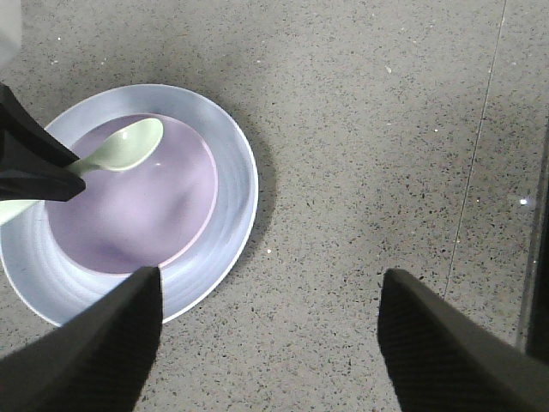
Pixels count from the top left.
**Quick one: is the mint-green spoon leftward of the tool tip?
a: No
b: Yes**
b

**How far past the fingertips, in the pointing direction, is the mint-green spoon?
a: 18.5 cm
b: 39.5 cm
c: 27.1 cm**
a

